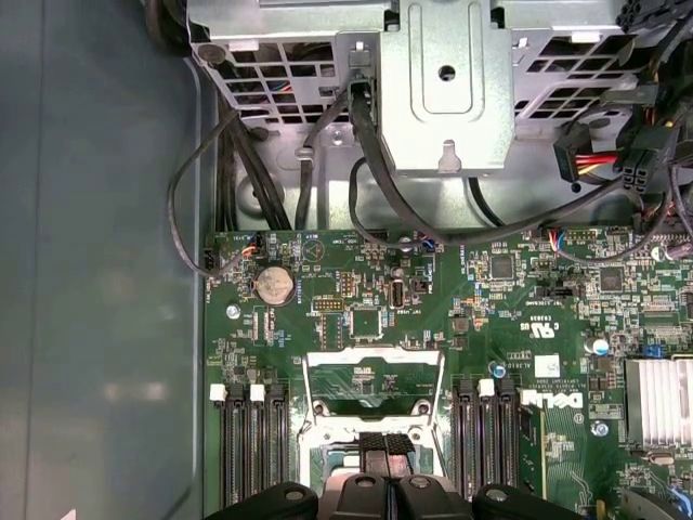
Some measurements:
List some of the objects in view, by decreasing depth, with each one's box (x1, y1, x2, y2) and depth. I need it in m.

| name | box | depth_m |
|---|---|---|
| black cable | [230, 117, 291, 230] | 0.247 |
| black cable | [469, 178, 505, 227] | 0.236 |
| black cable | [349, 157, 421, 248] | 0.232 |
| green motherboard | [205, 231, 693, 520] | 0.228 |
| black RAM slot | [264, 385, 289, 489] | 0.227 |
| black RAM slot | [221, 385, 248, 507] | 0.226 |
| black RAM slot | [244, 402, 266, 499] | 0.226 |
| black RAM slot | [455, 381, 481, 502] | 0.224 |
| black RAM slot | [480, 395, 500, 485] | 0.222 |
| black cable | [555, 188, 671, 265] | 0.219 |
| black cable | [668, 166, 693, 242] | 0.219 |
| black cable | [295, 90, 349, 230] | 0.218 |
| silver heat sink | [626, 359, 693, 446] | 0.213 |
| black RAM slot | [499, 379, 519, 487] | 0.213 |
| black cable | [167, 110, 243, 277] | 0.198 |
| black cable | [144, 0, 191, 57] | 0.185 |
| black cable | [352, 94, 622, 245] | 0.166 |
| black cable | [648, 11, 693, 78] | 0.151 |

